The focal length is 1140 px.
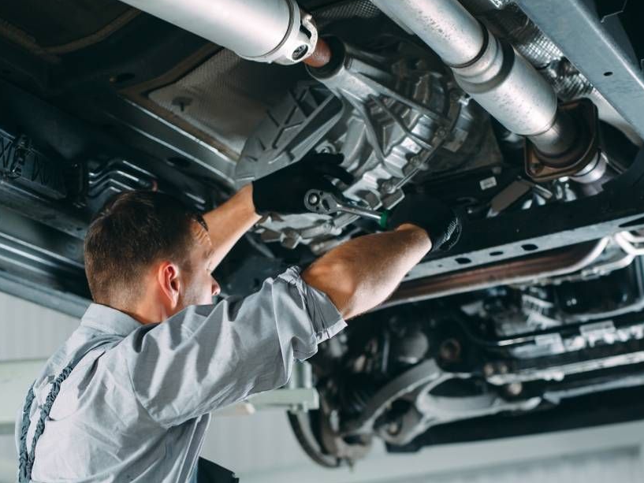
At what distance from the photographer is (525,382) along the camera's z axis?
4.94m

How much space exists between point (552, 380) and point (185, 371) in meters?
3.16

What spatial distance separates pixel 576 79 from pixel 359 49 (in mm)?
615

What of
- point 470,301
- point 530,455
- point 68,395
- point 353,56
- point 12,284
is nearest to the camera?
point 68,395

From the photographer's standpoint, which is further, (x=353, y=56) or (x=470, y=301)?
(x=470, y=301)

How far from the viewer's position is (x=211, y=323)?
6.89 ft

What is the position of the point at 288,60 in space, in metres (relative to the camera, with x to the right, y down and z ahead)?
(-0.07, -0.38, 2.43)

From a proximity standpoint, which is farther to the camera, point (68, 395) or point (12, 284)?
point (12, 284)

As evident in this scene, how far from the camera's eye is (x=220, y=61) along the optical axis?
2961mm

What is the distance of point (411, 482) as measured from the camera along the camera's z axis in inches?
305

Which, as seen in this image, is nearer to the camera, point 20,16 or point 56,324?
point 20,16

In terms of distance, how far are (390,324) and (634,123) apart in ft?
6.35

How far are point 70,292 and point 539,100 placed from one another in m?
1.52

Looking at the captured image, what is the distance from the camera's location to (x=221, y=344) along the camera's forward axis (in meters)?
2.08

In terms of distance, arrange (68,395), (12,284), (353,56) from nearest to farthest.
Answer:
1. (68,395)
2. (353,56)
3. (12,284)

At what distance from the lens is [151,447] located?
2.18 metres

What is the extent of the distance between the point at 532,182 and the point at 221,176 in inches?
35.6

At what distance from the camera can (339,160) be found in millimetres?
2796

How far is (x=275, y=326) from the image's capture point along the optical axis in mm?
2094

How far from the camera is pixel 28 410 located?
8.12 ft

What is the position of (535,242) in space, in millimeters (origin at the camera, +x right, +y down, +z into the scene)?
(583, 2, 3139)

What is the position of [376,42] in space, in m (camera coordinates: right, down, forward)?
(0.14, -0.51, 2.94)

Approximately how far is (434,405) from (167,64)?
7.97 ft
